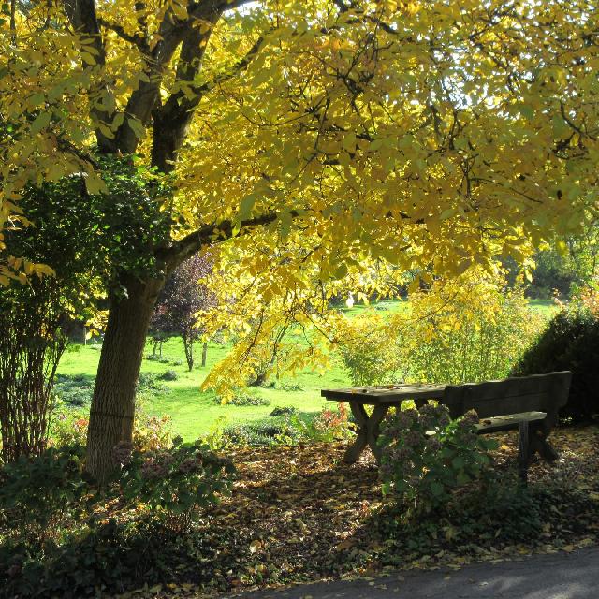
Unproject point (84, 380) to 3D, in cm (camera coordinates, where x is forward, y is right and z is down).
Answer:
(2027, -591, 223)

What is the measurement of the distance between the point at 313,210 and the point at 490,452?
11.4 feet

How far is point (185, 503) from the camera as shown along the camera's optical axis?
4.93 m

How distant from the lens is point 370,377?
1378 centimetres

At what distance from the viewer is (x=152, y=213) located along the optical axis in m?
6.36

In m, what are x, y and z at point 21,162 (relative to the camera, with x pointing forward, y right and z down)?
(4.41, -1.67, -0.82)

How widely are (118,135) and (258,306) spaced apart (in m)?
2.54

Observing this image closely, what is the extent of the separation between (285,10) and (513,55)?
1732 millimetres

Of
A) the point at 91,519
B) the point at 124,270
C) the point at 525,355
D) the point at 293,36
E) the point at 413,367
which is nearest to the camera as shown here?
the point at 293,36

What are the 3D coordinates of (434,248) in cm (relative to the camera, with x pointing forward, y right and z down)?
(478, 88, -33)

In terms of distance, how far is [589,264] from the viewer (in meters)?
13.6

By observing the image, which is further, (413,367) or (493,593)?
(413,367)

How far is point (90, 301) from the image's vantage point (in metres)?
6.83

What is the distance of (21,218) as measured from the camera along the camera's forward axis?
5258 millimetres

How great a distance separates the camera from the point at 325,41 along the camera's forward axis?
3979mm

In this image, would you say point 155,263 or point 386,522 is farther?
point 155,263

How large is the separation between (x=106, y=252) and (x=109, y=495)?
2.13 meters

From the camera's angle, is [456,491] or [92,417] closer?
[456,491]

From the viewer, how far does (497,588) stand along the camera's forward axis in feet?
13.7

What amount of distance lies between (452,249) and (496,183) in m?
0.61

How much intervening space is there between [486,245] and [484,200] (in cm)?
232

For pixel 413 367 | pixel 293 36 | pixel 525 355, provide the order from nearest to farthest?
pixel 293 36 < pixel 525 355 < pixel 413 367

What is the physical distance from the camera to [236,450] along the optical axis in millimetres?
9164
